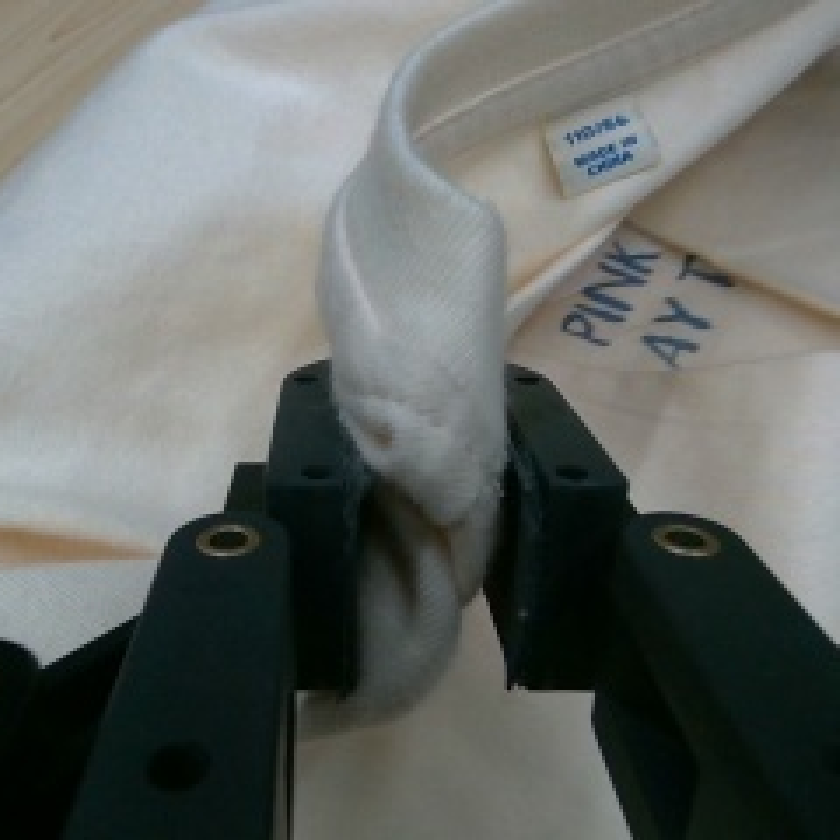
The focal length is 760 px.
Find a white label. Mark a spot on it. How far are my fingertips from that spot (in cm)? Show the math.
Where the fingertips would meet: at (419, 463), depth ≈ 11.2 cm
White label: at (600, 138), depth ≈ 10.5 cm
Forward = object depth - fingertip depth = 10.5 - 11.2 = -0.7 cm
Right of the fingertips ≈ 2.5 cm
Down from the fingertips ≈ -4.6 cm
Distance = sqrt(forward^2 + right^2 + down^2) = sqrt((-0.7)^2 + 2.5^2 + (-4.6)^2) = 5.3 cm
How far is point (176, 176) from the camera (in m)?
0.124
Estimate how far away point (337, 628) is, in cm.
8.0
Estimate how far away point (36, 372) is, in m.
0.109
